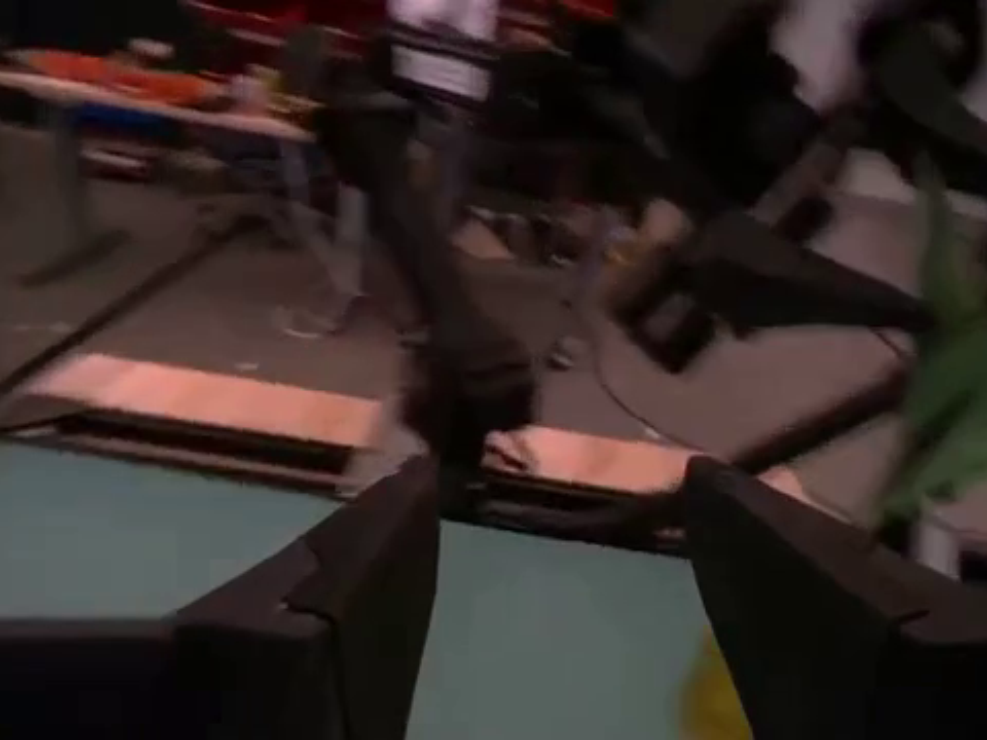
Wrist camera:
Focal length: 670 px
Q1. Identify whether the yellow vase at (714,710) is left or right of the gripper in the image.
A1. Pretty sure it's right.

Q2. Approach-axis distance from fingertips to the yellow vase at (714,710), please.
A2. About 21.2 cm, forward only.

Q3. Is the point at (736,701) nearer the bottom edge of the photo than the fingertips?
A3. Yes.

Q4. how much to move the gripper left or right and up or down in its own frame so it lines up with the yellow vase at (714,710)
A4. It's 11.3 cm to the right and 27.2 cm down.

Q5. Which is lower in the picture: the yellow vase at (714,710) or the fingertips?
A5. The yellow vase at (714,710) is lower in the picture.

